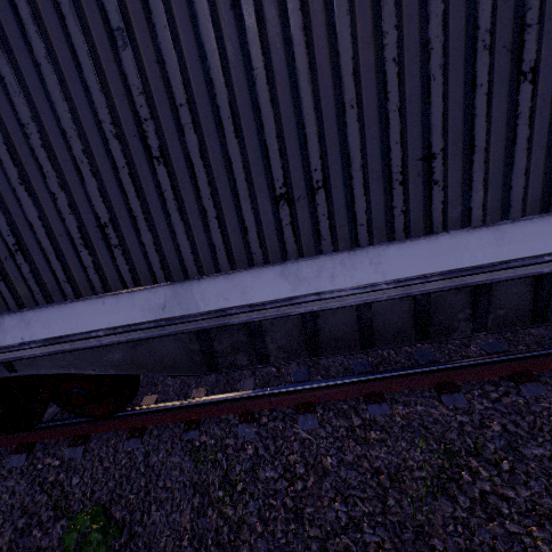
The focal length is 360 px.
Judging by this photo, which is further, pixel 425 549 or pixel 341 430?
pixel 341 430

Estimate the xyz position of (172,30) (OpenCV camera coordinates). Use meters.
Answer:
(-0.67, -1.59, 2.26)

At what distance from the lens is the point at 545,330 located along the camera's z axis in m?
4.31

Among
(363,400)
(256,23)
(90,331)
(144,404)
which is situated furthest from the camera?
(144,404)

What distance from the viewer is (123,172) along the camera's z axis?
262cm

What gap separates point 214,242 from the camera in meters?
2.89

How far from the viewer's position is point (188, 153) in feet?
8.48

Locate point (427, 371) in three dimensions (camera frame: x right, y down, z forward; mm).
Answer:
(1458, 927, 3753)

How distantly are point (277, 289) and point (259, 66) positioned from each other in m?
1.59

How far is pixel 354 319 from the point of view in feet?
10.4

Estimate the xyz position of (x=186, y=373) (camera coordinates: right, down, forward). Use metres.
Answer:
(-0.85, 0.91, 3.37)

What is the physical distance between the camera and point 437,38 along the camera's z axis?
93.1 inches

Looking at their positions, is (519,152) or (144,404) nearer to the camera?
(519,152)

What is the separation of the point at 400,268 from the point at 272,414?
2.01m

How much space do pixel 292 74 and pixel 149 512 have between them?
3.70 meters

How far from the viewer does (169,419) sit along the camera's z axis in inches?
154

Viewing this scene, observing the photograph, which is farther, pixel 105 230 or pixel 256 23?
pixel 105 230

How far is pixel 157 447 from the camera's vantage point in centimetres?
366

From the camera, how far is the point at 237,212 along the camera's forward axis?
111 inches

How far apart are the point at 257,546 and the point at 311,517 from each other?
478mm

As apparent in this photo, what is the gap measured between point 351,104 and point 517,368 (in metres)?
3.01

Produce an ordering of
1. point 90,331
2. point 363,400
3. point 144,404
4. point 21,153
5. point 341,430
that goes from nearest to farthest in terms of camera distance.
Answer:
point 21,153 → point 90,331 → point 341,430 → point 363,400 → point 144,404

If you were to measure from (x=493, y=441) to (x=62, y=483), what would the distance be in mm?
3998
